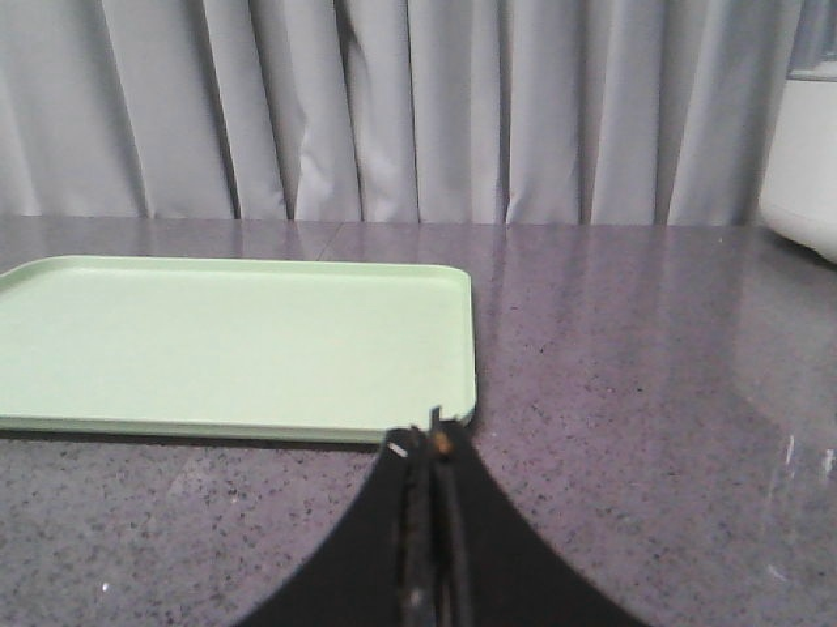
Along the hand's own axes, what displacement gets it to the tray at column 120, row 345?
19.4 centimetres left, 10.4 centimetres down and 28.2 centimetres forward
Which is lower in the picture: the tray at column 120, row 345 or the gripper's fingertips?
the gripper's fingertips
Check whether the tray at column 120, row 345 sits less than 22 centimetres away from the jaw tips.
no
